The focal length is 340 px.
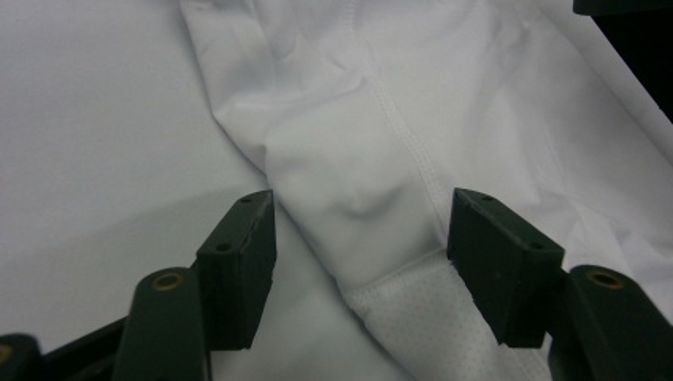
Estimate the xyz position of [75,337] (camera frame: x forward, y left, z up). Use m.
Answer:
(0.082, 0.063, -0.036)

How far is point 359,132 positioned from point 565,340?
6.9 cm

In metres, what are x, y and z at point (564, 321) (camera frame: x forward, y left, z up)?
(0.061, -0.041, -0.024)

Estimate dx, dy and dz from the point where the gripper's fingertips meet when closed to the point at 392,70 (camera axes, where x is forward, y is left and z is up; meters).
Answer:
(0.025, -0.013, 0.054)

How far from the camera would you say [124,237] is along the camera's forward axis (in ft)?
0.307

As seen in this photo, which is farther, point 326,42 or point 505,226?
point 326,42

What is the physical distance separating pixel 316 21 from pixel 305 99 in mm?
41

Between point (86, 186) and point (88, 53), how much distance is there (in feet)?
0.143

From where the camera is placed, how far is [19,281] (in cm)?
8.1

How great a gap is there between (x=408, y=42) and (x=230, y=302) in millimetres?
136

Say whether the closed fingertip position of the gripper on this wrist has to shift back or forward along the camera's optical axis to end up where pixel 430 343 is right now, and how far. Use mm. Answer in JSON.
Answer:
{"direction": "back", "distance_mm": 24}

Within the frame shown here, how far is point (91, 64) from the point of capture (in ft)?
0.342

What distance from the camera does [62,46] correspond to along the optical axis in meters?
0.103

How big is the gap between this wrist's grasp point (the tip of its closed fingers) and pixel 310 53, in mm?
58

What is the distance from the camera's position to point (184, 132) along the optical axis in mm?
110

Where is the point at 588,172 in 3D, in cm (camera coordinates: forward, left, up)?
(19.2, -14.3, 1.0)

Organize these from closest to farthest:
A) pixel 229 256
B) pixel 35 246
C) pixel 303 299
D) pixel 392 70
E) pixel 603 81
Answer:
pixel 229 256 → pixel 35 246 → pixel 303 299 → pixel 392 70 → pixel 603 81

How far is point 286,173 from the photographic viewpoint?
9.9 cm

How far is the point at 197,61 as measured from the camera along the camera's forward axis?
0.119 metres

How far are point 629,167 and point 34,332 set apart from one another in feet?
0.960

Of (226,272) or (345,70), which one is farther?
(345,70)

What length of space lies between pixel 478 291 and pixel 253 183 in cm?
7.4

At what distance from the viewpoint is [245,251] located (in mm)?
65

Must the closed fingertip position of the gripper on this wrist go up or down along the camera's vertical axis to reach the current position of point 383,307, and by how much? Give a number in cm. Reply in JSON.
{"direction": "down", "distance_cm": 2.5}

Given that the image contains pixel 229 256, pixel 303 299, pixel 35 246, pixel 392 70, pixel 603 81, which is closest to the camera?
pixel 229 256

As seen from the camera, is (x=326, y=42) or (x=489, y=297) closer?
(x=489, y=297)

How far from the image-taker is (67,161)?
0.307 feet
